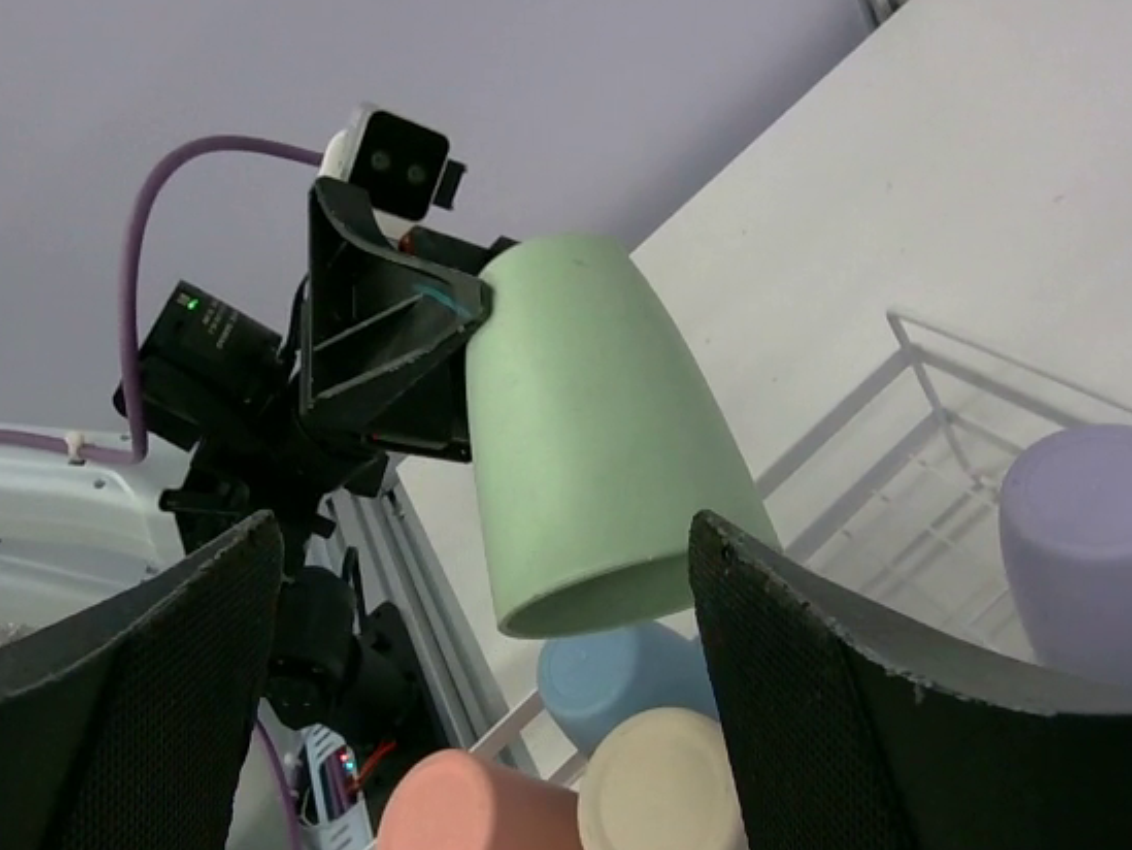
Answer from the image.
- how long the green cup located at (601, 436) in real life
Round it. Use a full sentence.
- At full length, the green cup located at (601, 436) measures close to 11 cm.
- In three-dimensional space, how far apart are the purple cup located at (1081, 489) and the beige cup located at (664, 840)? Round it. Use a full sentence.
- Measured in 3D, the distance from the purple cup located at (1081, 489) to the beige cup located at (664, 840) is 17 cm.
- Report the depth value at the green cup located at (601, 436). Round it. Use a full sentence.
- Relative to the camera, the green cup located at (601, 436) sits at a depth of 19 cm.
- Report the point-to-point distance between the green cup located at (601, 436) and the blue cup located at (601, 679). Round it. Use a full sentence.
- A straight line from the green cup located at (601, 436) to the blue cup located at (601, 679) would be 17 cm long.
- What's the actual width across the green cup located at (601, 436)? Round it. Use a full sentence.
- The estimated width of the green cup located at (601, 436) is 7 cm.
